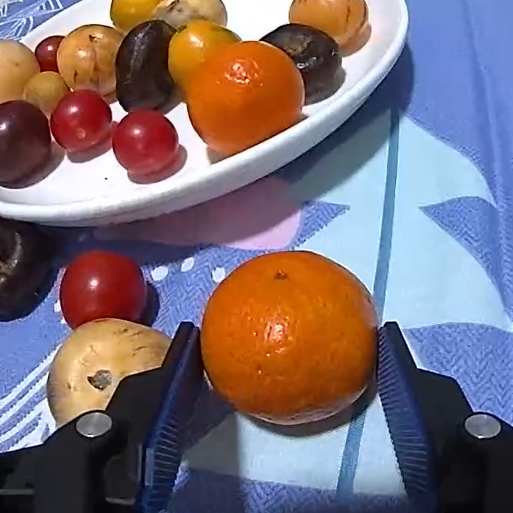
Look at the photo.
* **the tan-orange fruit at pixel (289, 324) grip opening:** 4.3 cm
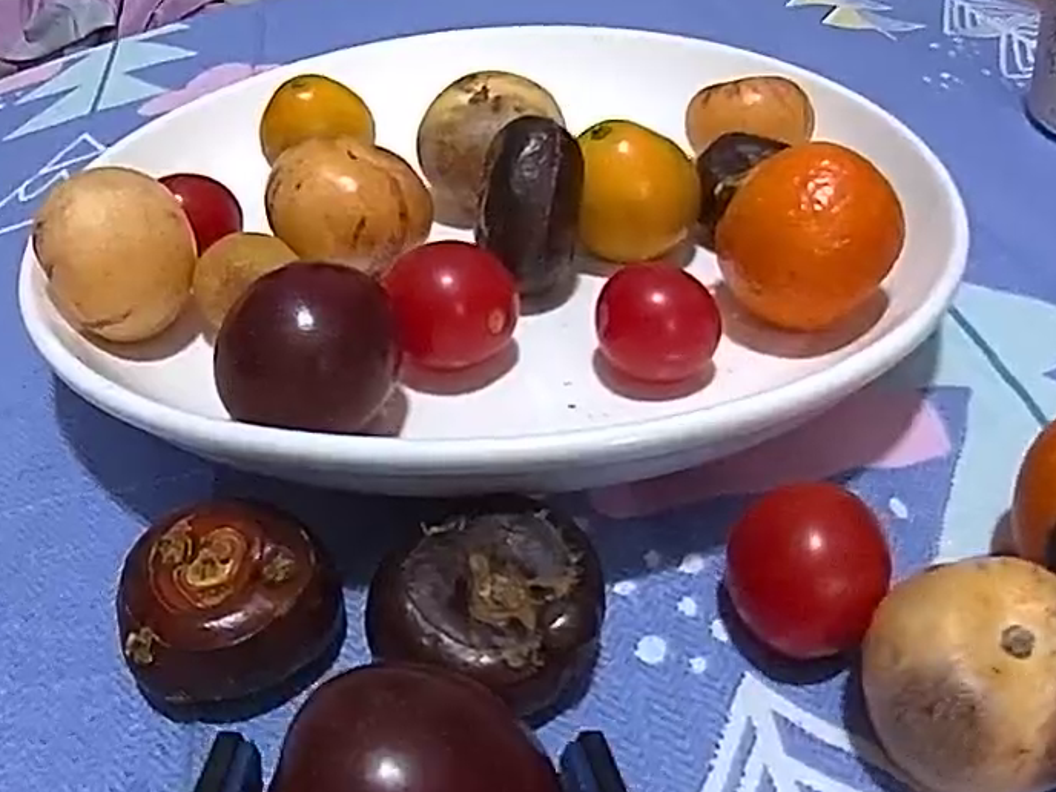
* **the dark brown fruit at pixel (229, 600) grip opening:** 4.1 cm
